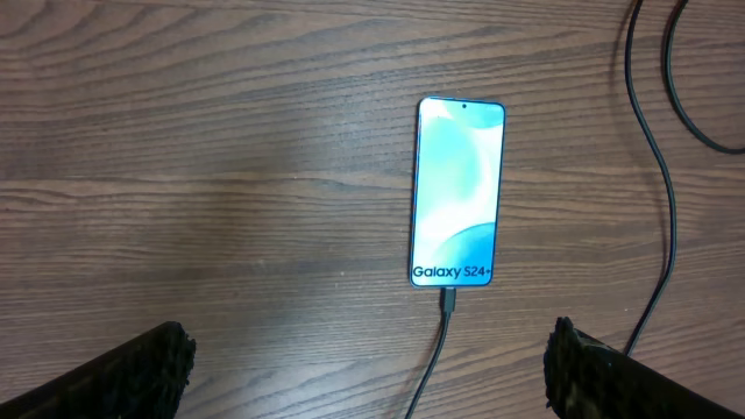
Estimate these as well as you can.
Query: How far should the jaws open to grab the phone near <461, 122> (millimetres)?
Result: ~74 mm
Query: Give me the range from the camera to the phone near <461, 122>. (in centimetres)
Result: ~31.1 cm
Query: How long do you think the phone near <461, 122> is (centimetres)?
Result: ~15.6 cm
